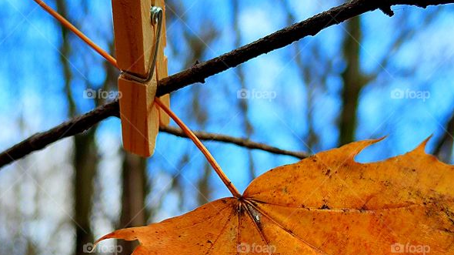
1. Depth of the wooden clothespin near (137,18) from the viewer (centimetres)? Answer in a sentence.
From where the picture was taken, the wooden clothespin near (137,18) is about 20.7 centimetres away.
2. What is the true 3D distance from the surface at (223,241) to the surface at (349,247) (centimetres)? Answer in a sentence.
Between the surface at (223,241) and the surface at (349,247), the distance is 3.6 centimetres.
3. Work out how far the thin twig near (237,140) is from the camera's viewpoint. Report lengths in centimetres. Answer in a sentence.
Seen from the camera, the thin twig near (237,140) lies at a depth of 25.1 centimetres.
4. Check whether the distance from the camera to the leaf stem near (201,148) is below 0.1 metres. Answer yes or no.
no
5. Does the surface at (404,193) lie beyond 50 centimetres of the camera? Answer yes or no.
no
